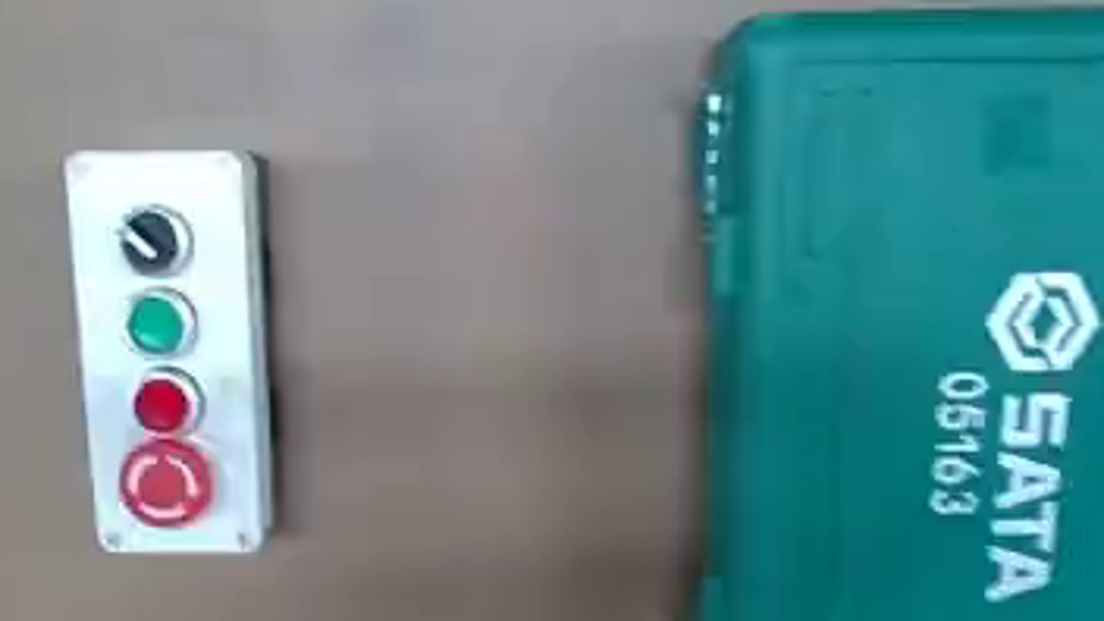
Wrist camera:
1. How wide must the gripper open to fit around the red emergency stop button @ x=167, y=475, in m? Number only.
0.038
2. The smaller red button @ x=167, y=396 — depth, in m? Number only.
0.503
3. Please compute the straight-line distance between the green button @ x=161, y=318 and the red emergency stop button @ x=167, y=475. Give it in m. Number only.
0.065
